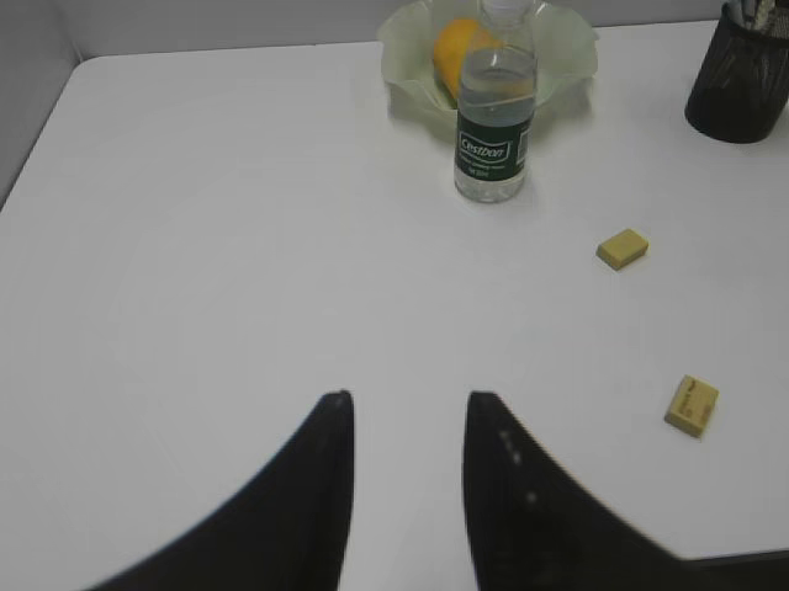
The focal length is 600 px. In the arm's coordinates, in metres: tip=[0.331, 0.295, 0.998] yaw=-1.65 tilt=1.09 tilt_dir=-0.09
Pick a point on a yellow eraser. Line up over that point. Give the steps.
Yellow eraser: at (692, 406)
Spot straight below the gripper: below the image
Offset right in the image: about 0.178 m
Offset up in the image: about 0.126 m
Image right, in the arm's axes = (cos(yaw), sin(yaw)) = (cos(-1.65), sin(-1.65)) = (-0.079, -0.997)
Image up, in the arm's axes = (-sin(yaw), cos(yaw)) = (0.997, -0.079)
Move = offset right * image right + offset up * image up = 0.178 * (-0.079, -0.997) + 0.126 * (0.997, -0.079) = (0.112, -0.187) m
Target = tip + move = (0.331, 0.295) + (0.112, -0.187) = (0.443, 0.108) m
Length of the move = sqrt(0.112^2 + (-0.187)^2) = 0.218 m
Lined up before moving (within 0.02 m)? 0.218 >= 0.02, so no
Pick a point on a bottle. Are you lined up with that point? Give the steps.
Bottle: at (497, 95)
Spot straight below the gripper: below the image
Offset right in the image: about 0.070 m
Offset up in the image: about 0.327 m
Image right, in the arm's axes = (cos(yaw), sin(yaw)) = (cos(-1.65), sin(-1.65)) = (-0.079, -0.997)
Image up, in the arm's axes = (-sin(yaw), cos(yaw)) = (0.997, -0.079)
Move = offset right * image right + offset up * image up = 0.070 * (-0.079, -0.997) + 0.327 * (0.997, -0.079) = (0.320, -0.096) m
Target = tip + move = (0.331, 0.295) + (0.320, -0.096) = (0.651, 0.199) m
Length of the move = sqrt(0.320^2 + (-0.096)^2) = 0.334 m
Lined up (within 0.02 m)? 0.334 >= 0.02, so no
